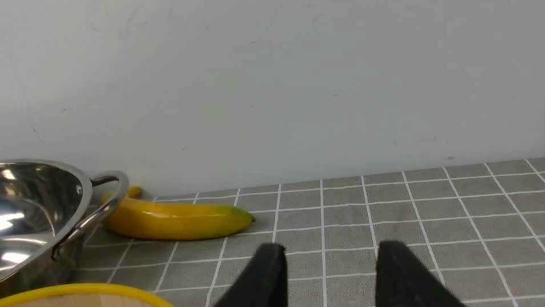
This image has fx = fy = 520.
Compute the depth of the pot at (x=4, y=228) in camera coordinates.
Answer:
57.3 cm
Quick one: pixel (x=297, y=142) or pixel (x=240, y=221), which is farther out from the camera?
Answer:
Pixel (x=297, y=142)
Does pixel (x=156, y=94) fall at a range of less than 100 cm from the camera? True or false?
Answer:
True
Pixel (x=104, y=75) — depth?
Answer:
57.4 cm
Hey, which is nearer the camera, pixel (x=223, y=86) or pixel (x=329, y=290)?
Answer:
Pixel (x=329, y=290)
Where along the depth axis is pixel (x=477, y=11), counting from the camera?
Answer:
51.9 cm
